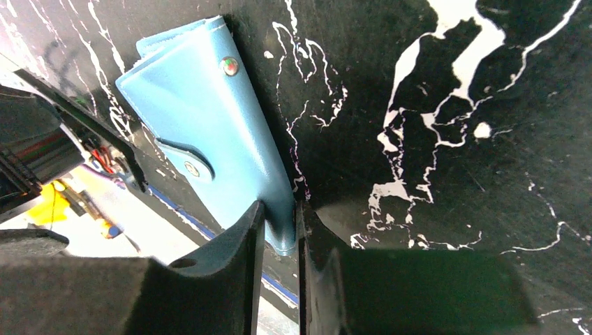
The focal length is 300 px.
depth of the point at (64, 214)
Report lengths in inches.
29.5 inches

Quick one: how much further out is the point at (197, 24) than the point at (391, 84), in inches?
1.2 inches

If I'm looking through this camera, how far away is the point at (294, 99), in inches?
4.5 inches

Tell me which of the point at (3, 125) and the point at (567, 308) is more distant from the lens.
the point at (3, 125)

What distance separates the point at (211, 42) from the camera, in inches?
4.0 inches

